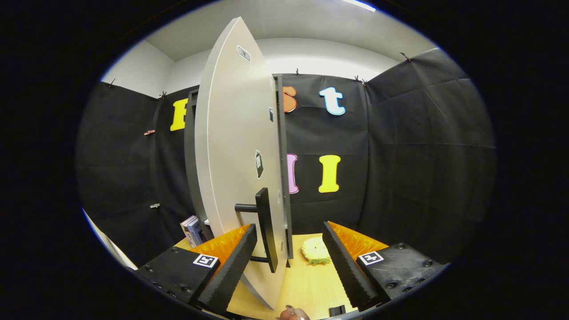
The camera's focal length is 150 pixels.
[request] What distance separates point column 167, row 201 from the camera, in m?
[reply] 0.820m or so.
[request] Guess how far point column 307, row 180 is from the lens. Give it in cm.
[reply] Estimated at 88.2cm.
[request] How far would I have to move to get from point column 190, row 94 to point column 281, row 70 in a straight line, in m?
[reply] Estimated: 0.705m.
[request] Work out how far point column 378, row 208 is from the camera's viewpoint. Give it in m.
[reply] 0.818m from the camera.
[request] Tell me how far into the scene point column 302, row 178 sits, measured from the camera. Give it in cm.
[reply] The depth is 87.8cm.
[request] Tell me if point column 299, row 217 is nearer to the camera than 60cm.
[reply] No
